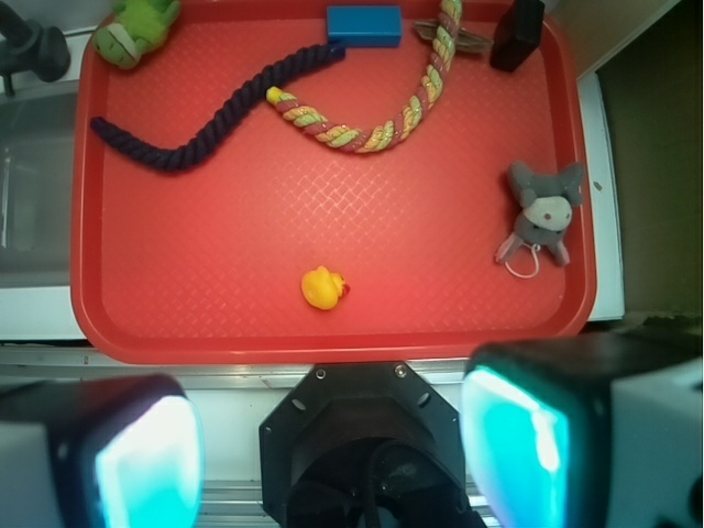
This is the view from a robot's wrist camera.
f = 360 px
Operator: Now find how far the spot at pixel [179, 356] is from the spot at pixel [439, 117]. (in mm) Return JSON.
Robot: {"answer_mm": 269}
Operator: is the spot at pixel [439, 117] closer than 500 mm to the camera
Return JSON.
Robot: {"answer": true}
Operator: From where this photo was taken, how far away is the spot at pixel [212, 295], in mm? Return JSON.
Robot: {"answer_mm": 270}
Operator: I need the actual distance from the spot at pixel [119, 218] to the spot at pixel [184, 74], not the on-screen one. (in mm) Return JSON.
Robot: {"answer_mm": 127}
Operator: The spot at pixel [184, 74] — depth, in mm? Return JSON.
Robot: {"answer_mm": 284}
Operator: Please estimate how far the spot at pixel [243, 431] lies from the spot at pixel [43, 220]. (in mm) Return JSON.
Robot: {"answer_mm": 231}
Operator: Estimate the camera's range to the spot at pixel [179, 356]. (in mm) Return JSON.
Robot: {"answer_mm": 255}
